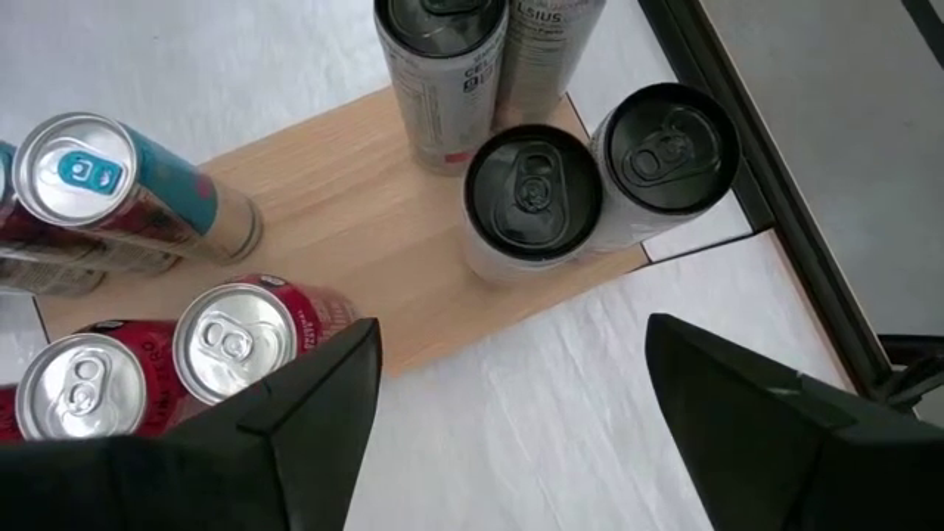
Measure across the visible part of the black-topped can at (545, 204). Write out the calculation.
True size ≈ 5.2 cm
Edge pixels: (463, 204), (601, 204)
Size in pixels = 601 - 463 = 138 px
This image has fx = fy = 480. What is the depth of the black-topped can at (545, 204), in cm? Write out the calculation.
Depth = focal length * true size / size in pixels = 480 * 5.2 / 138 = 18.1 cm
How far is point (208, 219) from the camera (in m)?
0.273
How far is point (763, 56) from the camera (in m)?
1.261
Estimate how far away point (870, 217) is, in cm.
121.5
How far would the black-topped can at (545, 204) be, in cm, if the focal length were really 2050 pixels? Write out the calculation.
Depth = focal length * true size / size in pixels = 2050 * 5.2 / 138 = 77.2 cm
